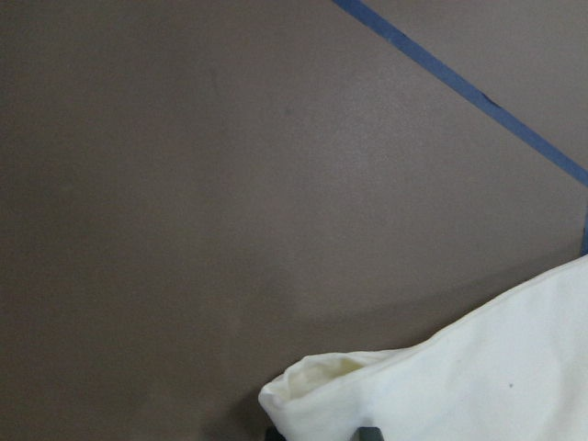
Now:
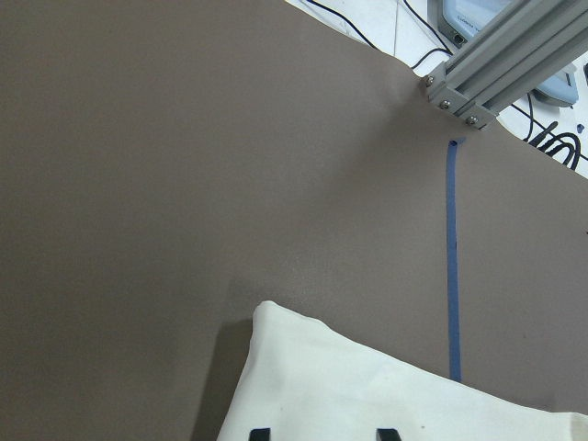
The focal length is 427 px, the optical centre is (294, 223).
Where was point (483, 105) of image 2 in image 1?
out of view
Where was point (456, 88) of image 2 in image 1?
out of view
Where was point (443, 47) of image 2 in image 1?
out of view
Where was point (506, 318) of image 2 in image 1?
out of view
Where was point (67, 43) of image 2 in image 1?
out of view
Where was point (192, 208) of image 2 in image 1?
out of view
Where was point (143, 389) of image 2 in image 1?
out of view
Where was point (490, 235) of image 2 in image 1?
out of view
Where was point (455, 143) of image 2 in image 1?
out of view
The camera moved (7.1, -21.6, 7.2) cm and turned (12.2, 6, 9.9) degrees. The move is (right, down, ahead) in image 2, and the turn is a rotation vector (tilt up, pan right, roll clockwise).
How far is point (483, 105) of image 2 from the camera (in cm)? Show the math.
In image 1: out of view, so can't triangulate
Depth by eye ≈ 38.6 cm
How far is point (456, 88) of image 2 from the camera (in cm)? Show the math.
In image 1: out of view, so can't triangulate
Depth by eye ≈ 37.6 cm
